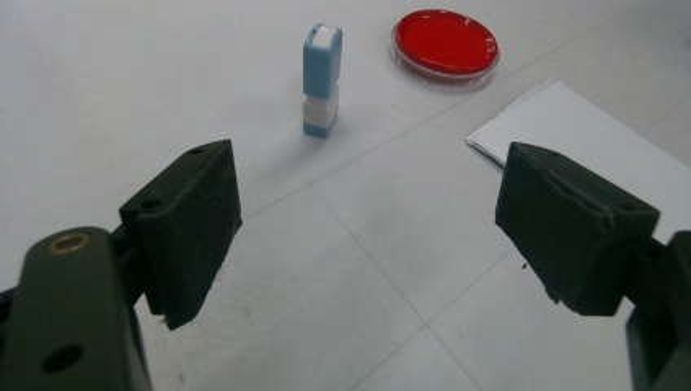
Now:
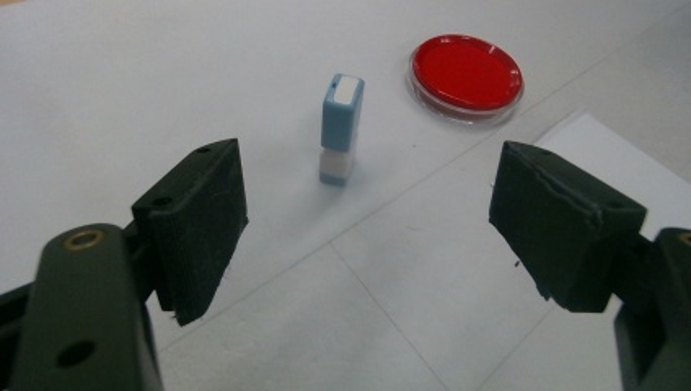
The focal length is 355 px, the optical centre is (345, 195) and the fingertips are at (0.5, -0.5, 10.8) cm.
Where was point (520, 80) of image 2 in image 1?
[496, 47]
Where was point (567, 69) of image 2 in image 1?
[543, 42]
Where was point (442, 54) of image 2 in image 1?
[422, 27]
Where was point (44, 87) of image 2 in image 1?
[48, 50]
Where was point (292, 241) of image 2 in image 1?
[275, 183]
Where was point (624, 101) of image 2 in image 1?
[597, 73]
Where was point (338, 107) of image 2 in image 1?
[316, 50]
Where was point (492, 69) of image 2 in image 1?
[470, 38]
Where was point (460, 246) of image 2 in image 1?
[434, 192]
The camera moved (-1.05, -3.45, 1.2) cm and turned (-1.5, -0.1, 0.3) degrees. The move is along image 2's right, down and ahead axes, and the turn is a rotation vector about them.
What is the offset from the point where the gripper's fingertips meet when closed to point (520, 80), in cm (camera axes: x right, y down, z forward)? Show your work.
Same point in image 1: (496, 47)
Lens distortion: small
Corrected for the turn = (496, 47) rotated by (1.5, 0.1, -0.3) degrees = (498, 35)
Shift in y = 35 - 80 = -45 px
Pixels from centre = 35 - 195 = -160 px
Depth = (focal length * move down - pixels from centre * move ahead) / shift = (355 * (-3.45) - (-160) * 1.2) / (-45) = (-1224.75 - (-192)) / (-45) = -1032.75 / (-45) = 22.9 cm
Right of the camera = (x - centre x) * depth / focal length = (520 - 345) * 22.9 / 355 = 11.3 cm
Down from the camera = (y - centre y) * depth / focal length = (80 - 195) * 22.9 / 355 = -7.4 cm
Offset = (right, down, depth) - fingertips = (11.3, -7.4, 22.9) - (0.5, -0.5, 10.8) = (10.8, -6.9, 12.1) cm
Is that point where the fingertips would close? no
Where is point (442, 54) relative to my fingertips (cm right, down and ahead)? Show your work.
Same point in image 1: (422, 27)
Lens distortion: small
Corrected for the turn = (422, 27) rotated by (1.5, 0.1, -0.3) degrees = (423, 15)
Shift in y = 15 - 54 = -39 px
Pixels from centre = 15 - 195 = -180 px
Depth = (focal length * move down - pixels from centre * move ahead) / shift = (355 * (-3.45) - (-180) * 1.2) / (-39) = (-1224.75 - (-216)) / (-39) = -1008.75 / (-39) = 25.9 cm
Right of the camera = (x - centre x) * depth / focal length = (442 - 345) * 25.9 / 355 = 7.1 cm
Down from the camera = (y - centre y) * depth / focal length = (54 - 195) * 25.9 / 355 = -10.3 cm
Offset = (right, down, depth) - fingertips = (7.1, -10.3, 25.9) - (0.5, -0.5, 10.8) = (6.6, -9.8, 15.1) cm
Is that point where the fingertips would close? no
